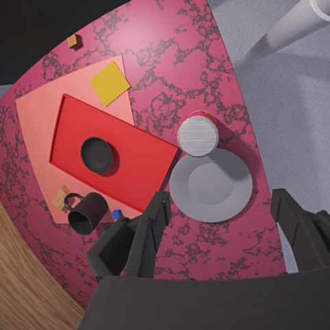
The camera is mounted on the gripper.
Does the camera see the can near (198, 134) from a shorter distance than the tray near (127, 146)?

Yep.

Does the camera see the tile near (109, 83) from a shorter distance than the block near (116, 214)?

Yep.

Does the camera see the mug near (88, 208) from a shorter distance than the spot at pixel (178, 45)?

Nope.

Does the camera see the spot at pixel (268, 274) from a shorter distance than the plate near (211, 186)?

Nope.

From the camera's viewpoint, is the spot at pixel (185, 92) closer in than the bowl near (96, 155)?

Yep.

Give me the range from the camera to the spot at pixel (200, 249). Use centimeters. A rough figure will do. Spell it out.

Fifty-five centimetres.

Can you tell if the spot at pixel (230, 53) is closer to the camera than the spot at pixel (274, 28)?

Nope.

depth from camera for the spot at pixel (324, 73)
Use centimeters. A rough figure will do. Spell it out.

One hundred two centimetres.

